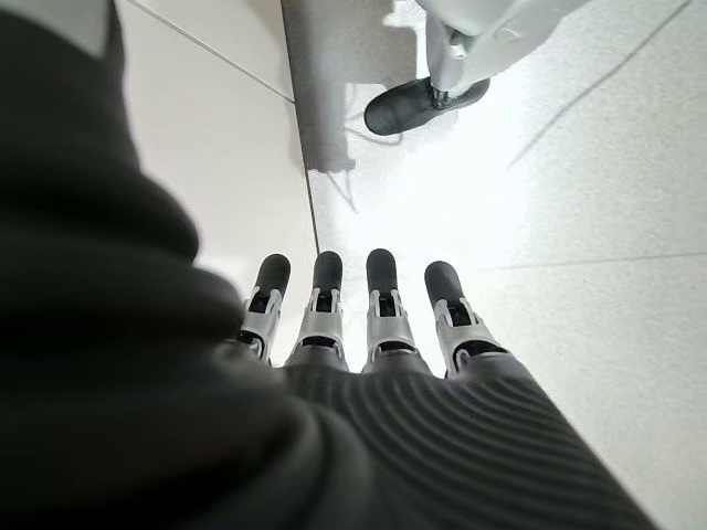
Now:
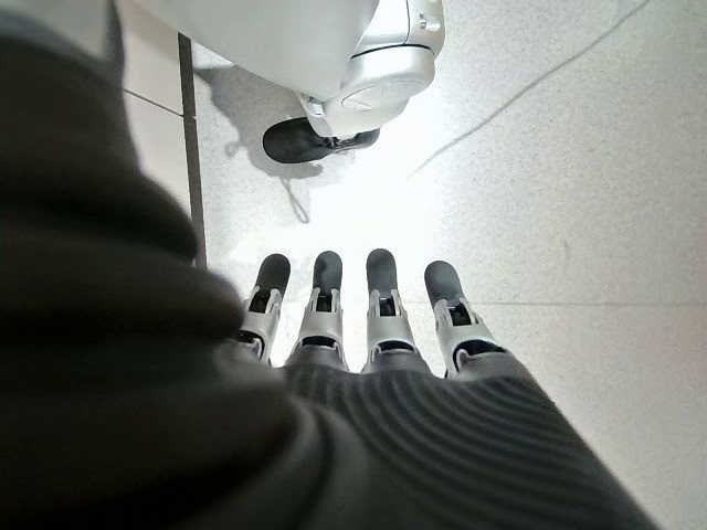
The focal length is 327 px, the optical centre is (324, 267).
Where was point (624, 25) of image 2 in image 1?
out of view
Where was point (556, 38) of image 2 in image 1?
out of view
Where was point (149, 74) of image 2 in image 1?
[266, 64]
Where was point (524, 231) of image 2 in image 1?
[673, 172]
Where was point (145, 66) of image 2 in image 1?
[262, 57]
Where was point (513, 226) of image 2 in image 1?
[659, 168]
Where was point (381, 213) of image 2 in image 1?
[496, 172]
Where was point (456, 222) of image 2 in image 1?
[588, 171]
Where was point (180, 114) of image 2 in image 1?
[291, 100]
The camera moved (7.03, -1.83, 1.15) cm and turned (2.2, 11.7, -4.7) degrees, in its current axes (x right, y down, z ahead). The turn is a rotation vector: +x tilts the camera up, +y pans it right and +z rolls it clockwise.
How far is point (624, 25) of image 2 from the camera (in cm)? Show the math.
Match in image 1: out of view, so can't triangulate
Estimated depth ≈ 45.3 cm
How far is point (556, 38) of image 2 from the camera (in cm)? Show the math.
Match in image 1: out of view, so can't triangulate
Estimated depth ≈ 46.3 cm
